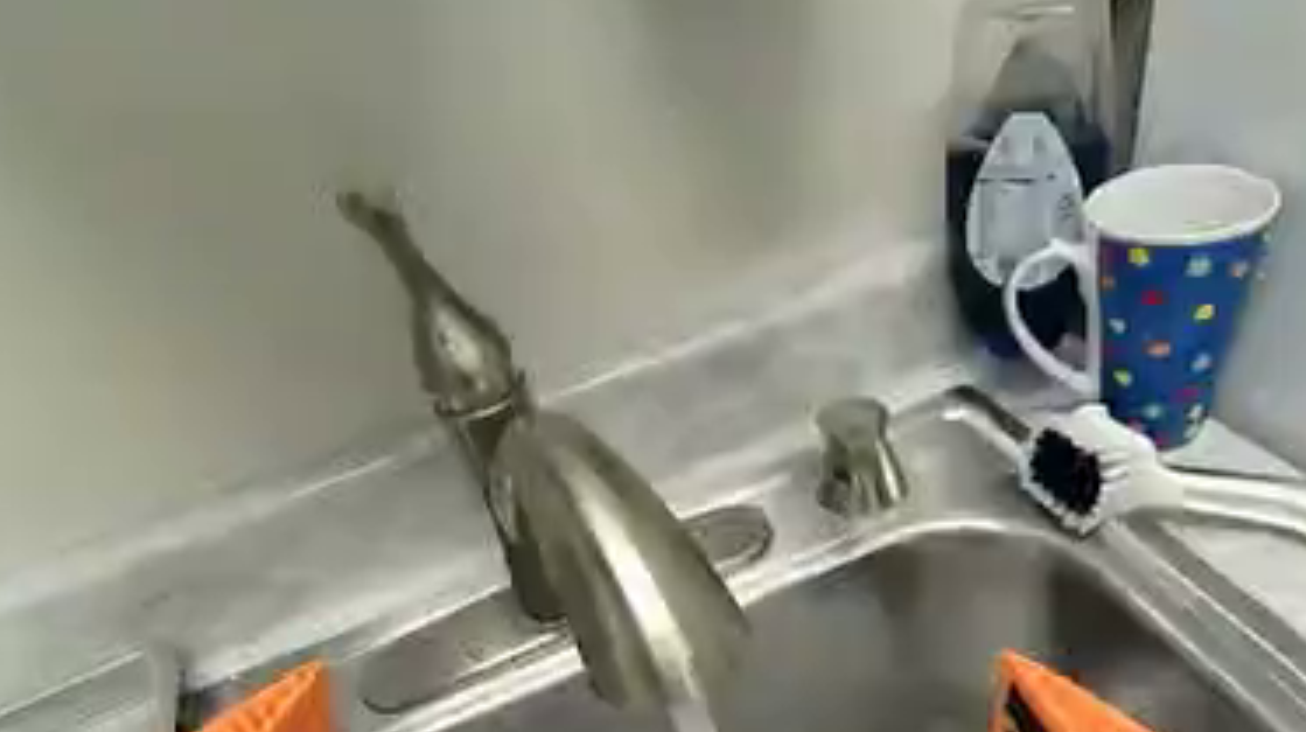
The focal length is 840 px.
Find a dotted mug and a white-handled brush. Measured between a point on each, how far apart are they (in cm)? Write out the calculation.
Dotted mug: pixel (1178, 232), depth ≈ 43.7 cm
White-handled brush: pixel (1094, 471), depth ≈ 43.9 cm
Gap in the image plane ≈ 13.3 cm
Depth gap = 43.9 − 43.7 = 0.2 cm
Total distance = √(gap in the image plane² + depth gap²) = √(13.3² + 0.2²) = 13.3 cm
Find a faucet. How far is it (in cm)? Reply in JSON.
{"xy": [603, 558], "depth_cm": 25.2}
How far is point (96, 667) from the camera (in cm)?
51.8
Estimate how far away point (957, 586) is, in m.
0.505
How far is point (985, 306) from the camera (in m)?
0.549
